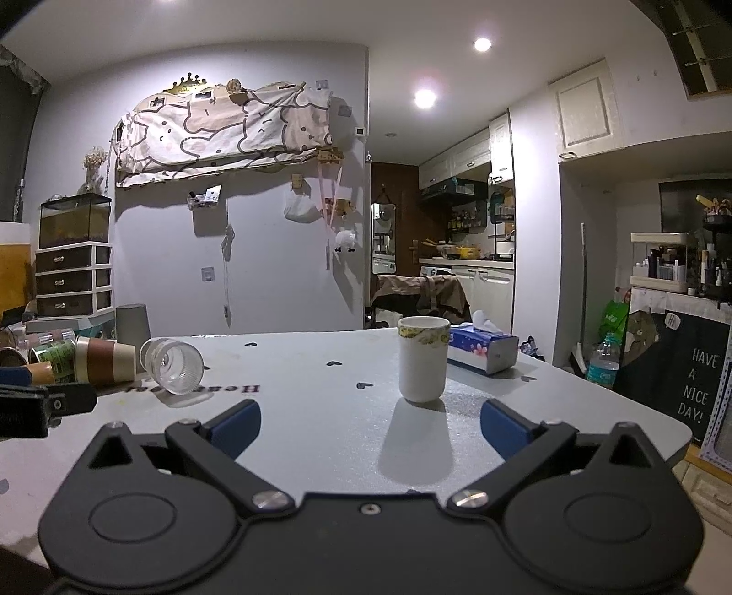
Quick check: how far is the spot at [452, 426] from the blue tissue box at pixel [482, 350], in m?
0.183 m.
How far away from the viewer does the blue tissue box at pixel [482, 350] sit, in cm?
50.6 cm.
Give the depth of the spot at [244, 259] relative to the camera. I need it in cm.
131.2 cm.
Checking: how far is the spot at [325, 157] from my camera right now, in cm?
127.8 cm.
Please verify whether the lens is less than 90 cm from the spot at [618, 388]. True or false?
False.
